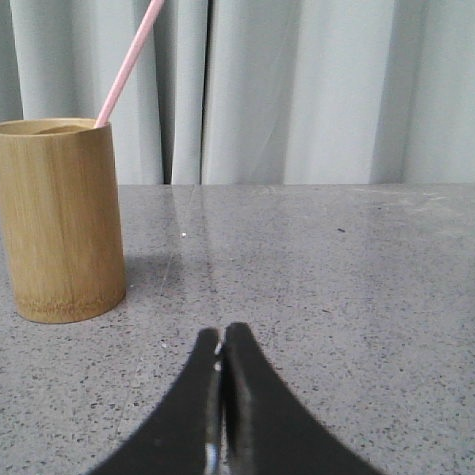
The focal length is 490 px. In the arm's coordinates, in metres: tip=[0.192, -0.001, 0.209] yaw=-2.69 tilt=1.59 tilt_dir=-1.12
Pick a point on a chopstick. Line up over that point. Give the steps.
Chopstick: at (129, 62)
Going straight down, the gripper lands: below the picture
Offset right in the picture: about -0.062 m
Offset up in the picture: about 0.244 m
Picture right, in the arm's axes = (cos(yaw), sin(yaw)) = (cos(-2.69), sin(-2.69)) = (-0.900, -0.436)
Picture up, in the arm's axes = (-sin(yaw), cos(yaw)) = (0.436, -0.900)
Move = offset right * picture right + offset up * picture up = -0.062 * (-0.900, -0.436) + 0.244 * (0.436, -0.900) = (0.162, -0.193) m
Goal = tip + move = (0.192, -0.001) + (0.162, -0.193) = (0.354, -0.194) m
Distance to move = sqrt(0.162^2 + (-0.193)^2) = 0.252 m
Lined up to begin with (within 0.02 m)? 0.252 >= 0.02, so no
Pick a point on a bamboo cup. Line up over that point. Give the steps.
Bamboo cup: at (57, 221)
Going straight down, the gripper lands: below the picture
Offset right in the picture: about -0.111 m
Offset up in the picture: about 0.196 m
Picture right, in the arm's axes = (cos(yaw), sin(yaw)) = (cos(-2.69), sin(-2.69)) = (-0.900, -0.436)
Picture up, in the arm's axes = (-sin(yaw), cos(yaw)) = (0.436, -0.900)
Move = offset right * picture right + offset up * picture up = -0.111 * (-0.900, -0.436) + 0.196 * (0.436, -0.900) = (0.185, -0.128) m
Goal = tip + move = (0.192, -0.001) + (0.185, -0.128) = (0.377, -0.129) m
Distance to move = sqrt(0.185^2 + (-0.128)^2) = 0.225 m
Lined up to begin with (within 0.02 m)? 0.225 >= 0.02, so no
